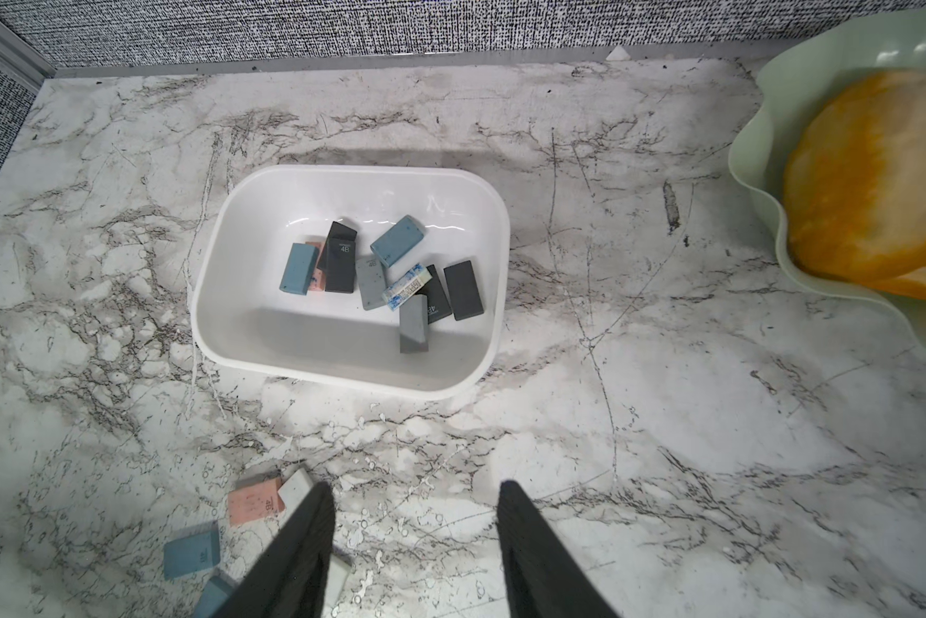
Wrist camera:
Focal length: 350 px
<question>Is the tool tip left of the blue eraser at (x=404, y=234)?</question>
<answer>No.</answer>
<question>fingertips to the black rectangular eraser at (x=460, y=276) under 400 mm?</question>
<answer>Yes.</answer>
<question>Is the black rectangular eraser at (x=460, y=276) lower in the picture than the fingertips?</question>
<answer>No.</answer>
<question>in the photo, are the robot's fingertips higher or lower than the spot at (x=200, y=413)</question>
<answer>Lower.</answer>
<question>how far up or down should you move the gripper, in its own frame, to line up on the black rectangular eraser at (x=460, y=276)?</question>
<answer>30 mm down.</answer>
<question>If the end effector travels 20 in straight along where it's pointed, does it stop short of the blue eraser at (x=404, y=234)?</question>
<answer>No.</answer>
